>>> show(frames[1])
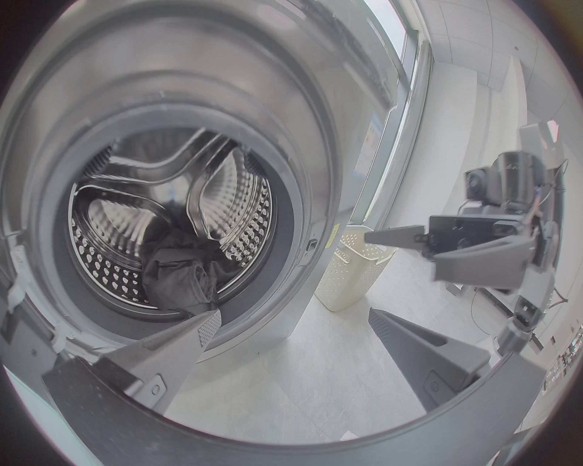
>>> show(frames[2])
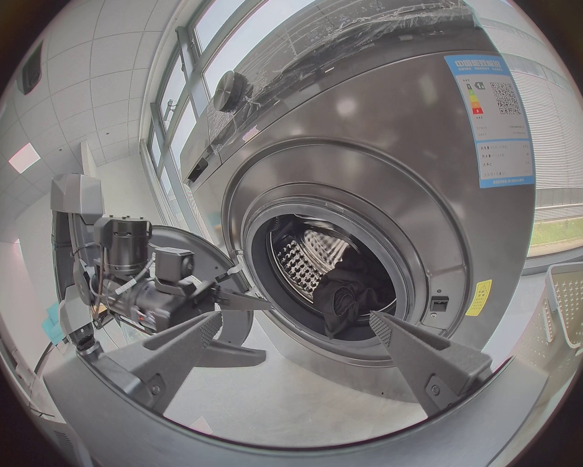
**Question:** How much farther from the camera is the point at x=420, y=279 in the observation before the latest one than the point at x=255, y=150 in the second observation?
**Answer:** 101.3 centimetres

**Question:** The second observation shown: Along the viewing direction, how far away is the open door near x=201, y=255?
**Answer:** 32.4 centimetres

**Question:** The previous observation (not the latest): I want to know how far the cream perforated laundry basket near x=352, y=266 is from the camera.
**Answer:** 58.2 centimetres

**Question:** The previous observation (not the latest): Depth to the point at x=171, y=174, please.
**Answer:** 28.7 centimetres

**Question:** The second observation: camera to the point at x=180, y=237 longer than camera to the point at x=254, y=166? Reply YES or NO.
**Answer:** YES

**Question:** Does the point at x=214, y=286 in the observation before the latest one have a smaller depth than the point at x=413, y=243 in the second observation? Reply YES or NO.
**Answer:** NO

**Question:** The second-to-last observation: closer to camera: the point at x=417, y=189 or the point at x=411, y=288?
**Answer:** the point at x=411, y=288

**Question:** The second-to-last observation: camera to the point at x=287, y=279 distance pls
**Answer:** 28.7 centimetres

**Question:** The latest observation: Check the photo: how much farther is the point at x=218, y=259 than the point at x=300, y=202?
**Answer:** 14.6 centimetres

